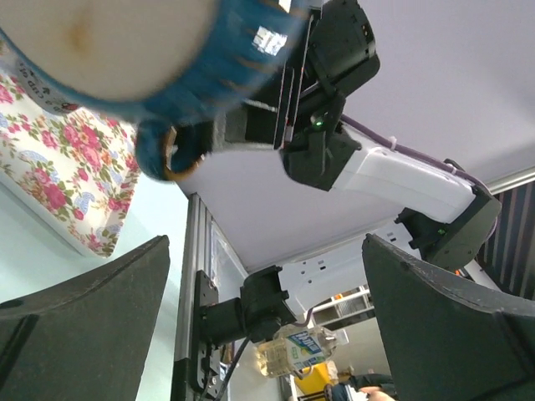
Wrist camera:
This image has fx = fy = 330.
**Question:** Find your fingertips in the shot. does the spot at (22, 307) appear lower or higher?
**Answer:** Lower.

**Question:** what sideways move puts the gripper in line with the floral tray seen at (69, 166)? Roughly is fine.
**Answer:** Left: 0.21 m.

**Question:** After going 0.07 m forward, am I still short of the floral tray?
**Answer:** Yep.

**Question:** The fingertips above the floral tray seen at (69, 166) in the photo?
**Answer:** Nope.

